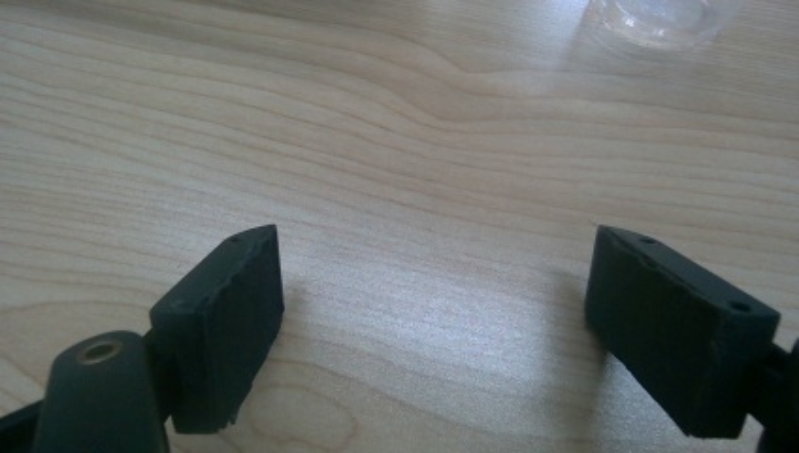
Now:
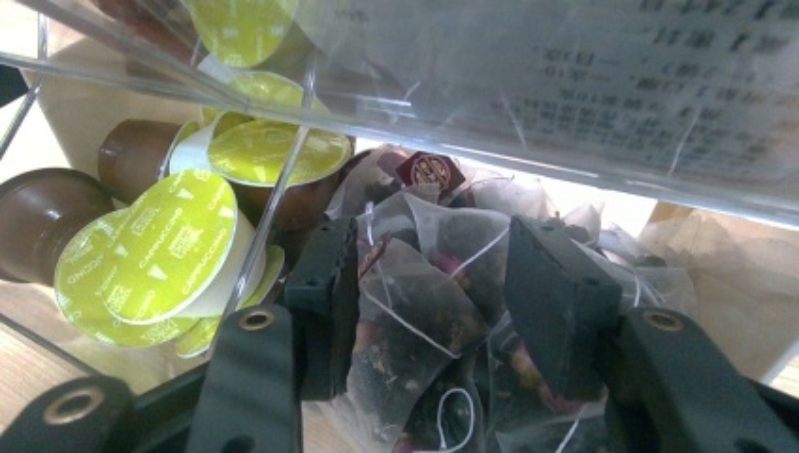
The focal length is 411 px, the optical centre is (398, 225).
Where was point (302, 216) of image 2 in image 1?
out of view
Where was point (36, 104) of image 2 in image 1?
out of view
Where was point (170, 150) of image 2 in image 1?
out of view
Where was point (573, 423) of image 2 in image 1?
out of view
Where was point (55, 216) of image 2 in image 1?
out of view
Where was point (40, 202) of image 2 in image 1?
out of view
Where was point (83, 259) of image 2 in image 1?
out of view
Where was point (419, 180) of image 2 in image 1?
out of view
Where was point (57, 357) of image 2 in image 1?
out of view
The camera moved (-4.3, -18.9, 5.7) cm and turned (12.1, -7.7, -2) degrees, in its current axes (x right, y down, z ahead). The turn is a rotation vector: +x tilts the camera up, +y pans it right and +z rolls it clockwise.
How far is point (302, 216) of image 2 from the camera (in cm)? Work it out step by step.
Same point in image 1: out of view, so can't triangulate
Depth ≈ 14.5 cm
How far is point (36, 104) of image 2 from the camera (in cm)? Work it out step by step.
Same point in image 1: out of view, so can't triangulate
Depth ≈ 16.9 cm
